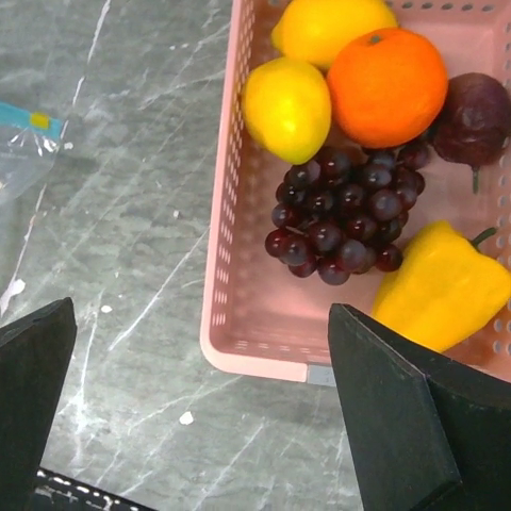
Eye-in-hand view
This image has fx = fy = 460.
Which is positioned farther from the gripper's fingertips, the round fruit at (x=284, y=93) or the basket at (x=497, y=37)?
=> basket
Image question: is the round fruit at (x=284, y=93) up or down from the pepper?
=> up
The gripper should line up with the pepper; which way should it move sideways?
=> right
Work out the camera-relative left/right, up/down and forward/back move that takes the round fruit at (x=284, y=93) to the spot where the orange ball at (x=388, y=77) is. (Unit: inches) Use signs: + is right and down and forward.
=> [+2.5, -0.4, +0.1]
